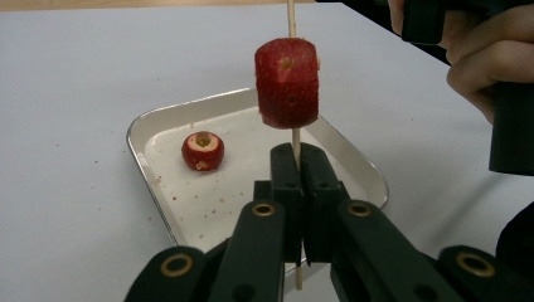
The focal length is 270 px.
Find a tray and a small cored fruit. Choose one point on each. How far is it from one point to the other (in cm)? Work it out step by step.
Tray: pixel (200, 198), depth ≈ 17.9 cm
Small cored fruit: pixel (203, 147), depth ≈ 18.6 cm
Difference across the image ≈ 3.3 cm
Depth difference = 18.6 - 17.9 = 0.7 cm
Distance = √(difference across the image² + depth difference²) = √(3.3² + 0.7²) = 3.4 cm
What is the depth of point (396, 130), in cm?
27.9
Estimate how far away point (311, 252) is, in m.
0.077
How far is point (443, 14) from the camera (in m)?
0.123
